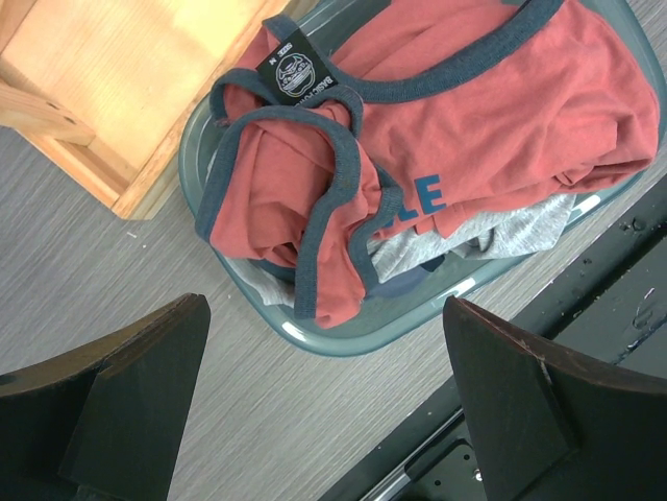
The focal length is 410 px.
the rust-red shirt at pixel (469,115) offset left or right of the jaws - Right by 9.0 centimeters
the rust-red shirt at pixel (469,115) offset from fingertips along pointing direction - 14.8 centimeters
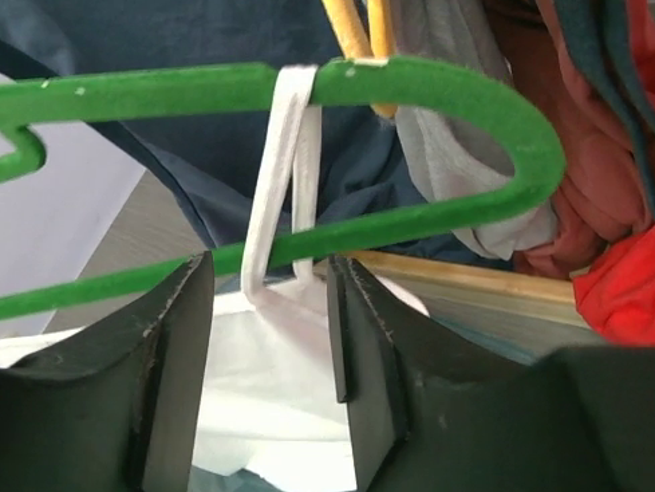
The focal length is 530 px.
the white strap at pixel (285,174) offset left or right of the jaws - Right by 0.4 centimeters
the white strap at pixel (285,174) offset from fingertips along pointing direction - 1.7 centimeters
